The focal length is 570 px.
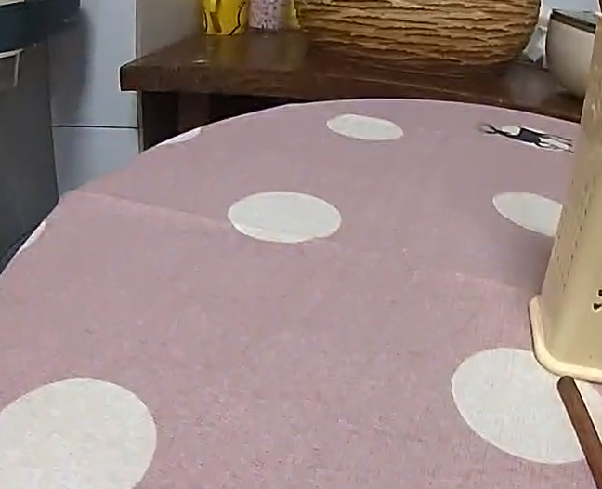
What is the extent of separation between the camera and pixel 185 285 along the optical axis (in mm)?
287

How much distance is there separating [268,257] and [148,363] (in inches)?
3.99

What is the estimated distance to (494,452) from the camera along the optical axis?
0.20 m

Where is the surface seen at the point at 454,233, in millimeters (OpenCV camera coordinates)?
(95, -8, 350)

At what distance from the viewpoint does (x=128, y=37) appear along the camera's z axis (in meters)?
0.81

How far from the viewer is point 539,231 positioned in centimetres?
36.3

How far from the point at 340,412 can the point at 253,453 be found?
0.04 metres

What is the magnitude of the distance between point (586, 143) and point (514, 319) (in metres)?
0.10

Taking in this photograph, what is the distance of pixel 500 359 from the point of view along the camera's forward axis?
24.4 cm

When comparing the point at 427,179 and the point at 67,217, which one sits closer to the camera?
the point at 67,217

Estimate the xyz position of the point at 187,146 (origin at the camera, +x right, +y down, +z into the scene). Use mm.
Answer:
(-93, -82, 461)

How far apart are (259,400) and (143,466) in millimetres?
54

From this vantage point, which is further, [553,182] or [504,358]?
[553,182]

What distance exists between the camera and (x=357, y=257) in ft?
1.04

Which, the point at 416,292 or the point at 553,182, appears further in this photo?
the point at 553,182

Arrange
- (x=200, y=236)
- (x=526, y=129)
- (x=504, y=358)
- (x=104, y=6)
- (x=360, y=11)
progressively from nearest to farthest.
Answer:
(x=504, y=358), (x=200, y=236), (x=526, y=129), (x=360, y=11), (x=104, y=6)

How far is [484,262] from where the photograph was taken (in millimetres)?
321

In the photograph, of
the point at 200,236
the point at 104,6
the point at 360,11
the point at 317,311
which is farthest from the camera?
the point at 104,6

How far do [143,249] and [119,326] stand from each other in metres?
0.07

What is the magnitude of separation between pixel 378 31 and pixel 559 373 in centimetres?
60.6

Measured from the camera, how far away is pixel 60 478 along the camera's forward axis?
0.18 metres

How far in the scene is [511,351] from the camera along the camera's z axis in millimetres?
251

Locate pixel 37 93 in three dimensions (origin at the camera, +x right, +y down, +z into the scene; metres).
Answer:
(-0.420, -0.254, 0.829)
